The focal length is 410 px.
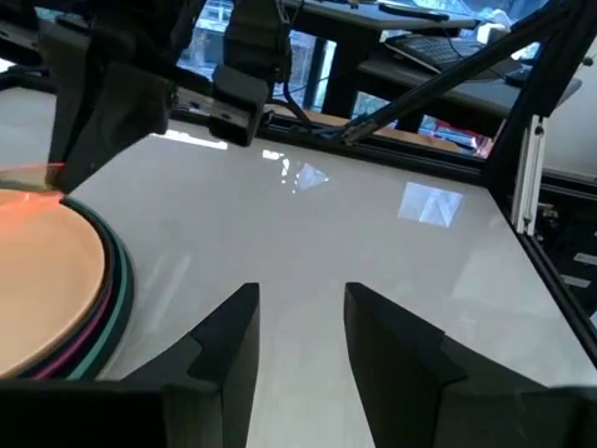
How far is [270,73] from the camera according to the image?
0.52 meters

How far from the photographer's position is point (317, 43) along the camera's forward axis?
92.6cm

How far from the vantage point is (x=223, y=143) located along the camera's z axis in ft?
1.79

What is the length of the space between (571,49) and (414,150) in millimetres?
210

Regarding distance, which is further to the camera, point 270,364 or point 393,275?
point 393,275

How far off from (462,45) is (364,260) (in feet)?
2.79

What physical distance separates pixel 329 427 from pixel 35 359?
0.17 metres

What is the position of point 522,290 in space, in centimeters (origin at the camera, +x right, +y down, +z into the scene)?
(21.2, 6.4, 40.4)

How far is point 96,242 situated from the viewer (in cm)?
26.3

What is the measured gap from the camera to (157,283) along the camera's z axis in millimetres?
309

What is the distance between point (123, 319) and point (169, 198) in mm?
194

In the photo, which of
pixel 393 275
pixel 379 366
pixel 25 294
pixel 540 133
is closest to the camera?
pixel 379 366

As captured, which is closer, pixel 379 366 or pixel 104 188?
pixel 379 366

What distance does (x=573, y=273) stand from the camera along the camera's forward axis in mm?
624

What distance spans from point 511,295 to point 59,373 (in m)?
0.38

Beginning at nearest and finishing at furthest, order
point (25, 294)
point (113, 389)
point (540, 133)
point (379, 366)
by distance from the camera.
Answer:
1. point (113, 389)
2. point (379, 366)
3. point (25, 294)
4. point (540, 133)

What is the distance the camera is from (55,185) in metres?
0.21

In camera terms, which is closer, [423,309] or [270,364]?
[270,364]

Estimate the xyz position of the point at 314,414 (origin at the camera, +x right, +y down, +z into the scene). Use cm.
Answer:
(0.9, 11.7, 24.8)

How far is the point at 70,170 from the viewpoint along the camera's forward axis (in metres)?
0.21

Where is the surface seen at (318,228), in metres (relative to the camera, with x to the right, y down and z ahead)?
(0.019, 0.005, 0.420)

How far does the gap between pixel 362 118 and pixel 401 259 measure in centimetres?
25.9

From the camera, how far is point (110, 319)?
0.23 m
